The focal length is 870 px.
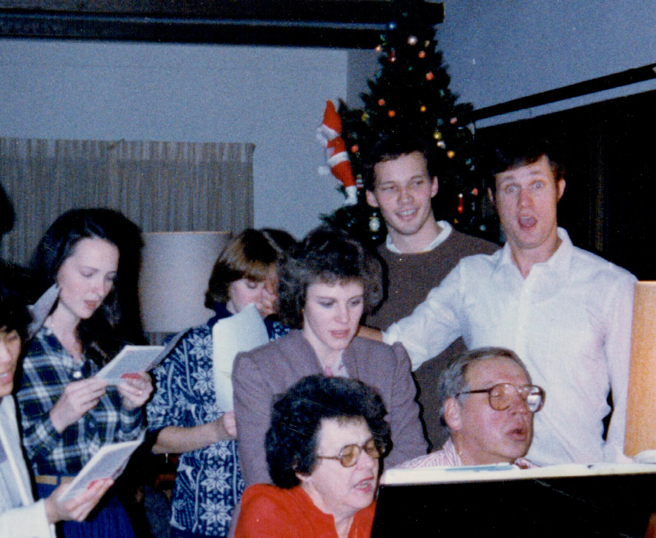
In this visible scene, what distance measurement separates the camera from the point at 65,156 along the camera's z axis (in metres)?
6.58

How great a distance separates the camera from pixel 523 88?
16.3 feet

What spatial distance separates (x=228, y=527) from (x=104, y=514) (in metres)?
0.42

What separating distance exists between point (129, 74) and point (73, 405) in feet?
16.8

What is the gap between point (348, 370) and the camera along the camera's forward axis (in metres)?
2.26

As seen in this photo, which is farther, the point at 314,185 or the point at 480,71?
the point at 314,185

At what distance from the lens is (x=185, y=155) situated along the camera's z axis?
268 inches

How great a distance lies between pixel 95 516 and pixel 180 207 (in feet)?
15.8

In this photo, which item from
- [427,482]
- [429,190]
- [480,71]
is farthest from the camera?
[480,71]

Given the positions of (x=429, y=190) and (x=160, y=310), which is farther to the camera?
(x=160, y=310)

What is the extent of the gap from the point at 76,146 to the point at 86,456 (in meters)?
4.84

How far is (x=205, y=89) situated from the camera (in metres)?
6.94

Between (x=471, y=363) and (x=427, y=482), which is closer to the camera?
(x=427, y=482)

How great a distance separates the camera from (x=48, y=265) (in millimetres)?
2259

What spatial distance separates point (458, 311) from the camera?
2.76 metres

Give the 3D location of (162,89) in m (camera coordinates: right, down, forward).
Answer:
(-1.30, -1.41, 6.85)

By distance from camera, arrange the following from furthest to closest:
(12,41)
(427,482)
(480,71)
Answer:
1. (12,41)
2. (480,71)
3. (427,482)

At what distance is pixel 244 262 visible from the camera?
2.82 metres

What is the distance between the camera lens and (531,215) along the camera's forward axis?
2.56 m

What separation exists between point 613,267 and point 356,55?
487 centimetres

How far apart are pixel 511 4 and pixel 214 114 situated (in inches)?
106

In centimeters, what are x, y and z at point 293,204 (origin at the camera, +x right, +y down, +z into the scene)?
(-28, -53, 711)

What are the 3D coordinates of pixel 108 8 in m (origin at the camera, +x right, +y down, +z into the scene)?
(-1.38, -1.64, 5.48)
